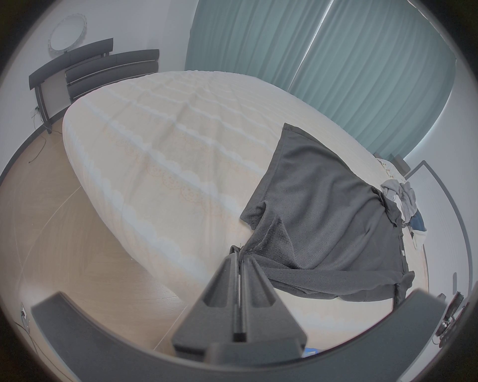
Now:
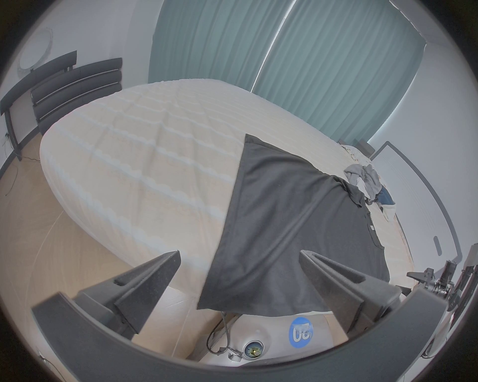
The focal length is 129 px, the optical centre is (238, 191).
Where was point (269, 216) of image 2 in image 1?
[301, 222]
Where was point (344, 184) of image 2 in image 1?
[381, 197]
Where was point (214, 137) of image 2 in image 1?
[244, 123]
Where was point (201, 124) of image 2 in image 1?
[231, 109]
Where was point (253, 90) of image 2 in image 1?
[289, 91]
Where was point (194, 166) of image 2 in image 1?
[215, 147]
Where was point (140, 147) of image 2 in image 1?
[158, 122]
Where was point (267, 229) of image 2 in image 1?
[296, 239]
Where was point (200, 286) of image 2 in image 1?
[190, 297]
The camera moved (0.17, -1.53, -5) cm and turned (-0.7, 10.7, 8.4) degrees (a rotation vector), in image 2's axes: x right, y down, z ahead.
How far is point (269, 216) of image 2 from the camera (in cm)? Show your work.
In image 1: (301, 222)
Lens distortion: too large to triangulate
Depth ~ 21.6 cm
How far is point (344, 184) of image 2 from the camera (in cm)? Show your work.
In image 1: (381, 197)
Lens distortion: too large to triangulate
Depth ~ 42.7 cm
